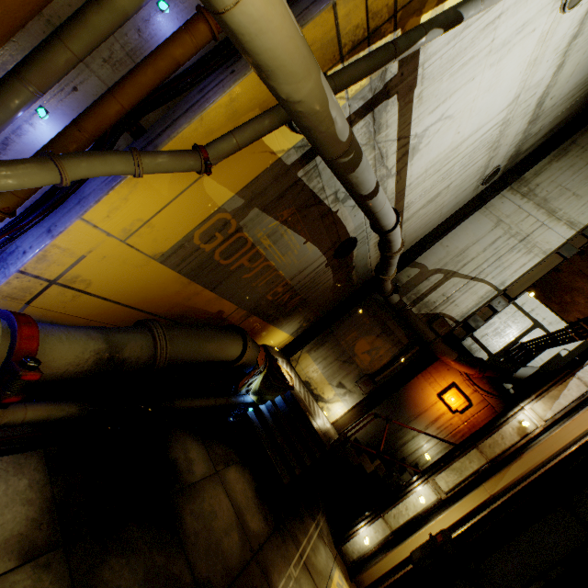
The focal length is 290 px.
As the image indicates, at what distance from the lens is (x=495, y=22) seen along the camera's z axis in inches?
207

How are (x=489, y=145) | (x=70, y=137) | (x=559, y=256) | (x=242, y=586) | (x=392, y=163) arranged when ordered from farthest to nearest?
(x=559, y=256)
(x=489, y=145)
(x=392, y=163)
(x=242, y=586)
(x=70, y=137)

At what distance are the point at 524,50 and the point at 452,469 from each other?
9834 mm

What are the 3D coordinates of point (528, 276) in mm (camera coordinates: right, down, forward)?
(8402, -641, 10523)

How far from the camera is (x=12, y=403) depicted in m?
3.08

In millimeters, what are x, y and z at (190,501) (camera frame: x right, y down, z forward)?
(-1682, 3372, 4785)

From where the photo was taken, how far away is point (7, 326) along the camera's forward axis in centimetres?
325

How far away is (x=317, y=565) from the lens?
256 inches

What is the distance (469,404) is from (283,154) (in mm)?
10001

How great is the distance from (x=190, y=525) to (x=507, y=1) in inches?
395

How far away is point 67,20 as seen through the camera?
2.54m

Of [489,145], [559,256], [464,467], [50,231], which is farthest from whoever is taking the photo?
[559,256]

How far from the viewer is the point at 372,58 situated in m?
3.88

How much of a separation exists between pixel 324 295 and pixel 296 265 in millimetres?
3101

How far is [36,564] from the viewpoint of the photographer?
279 cm

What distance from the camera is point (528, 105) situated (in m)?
8.47

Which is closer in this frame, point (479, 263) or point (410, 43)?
point (410, 43)

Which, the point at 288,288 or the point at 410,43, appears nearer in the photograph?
the point at 410,43

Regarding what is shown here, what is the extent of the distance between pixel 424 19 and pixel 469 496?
31.4 feet

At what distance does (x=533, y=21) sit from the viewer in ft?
19.1

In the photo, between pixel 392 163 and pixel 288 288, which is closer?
pixel 392 163

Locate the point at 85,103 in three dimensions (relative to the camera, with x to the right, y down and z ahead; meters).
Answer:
(-2.30, -2.11, 3.25)

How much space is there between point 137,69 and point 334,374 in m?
10.6
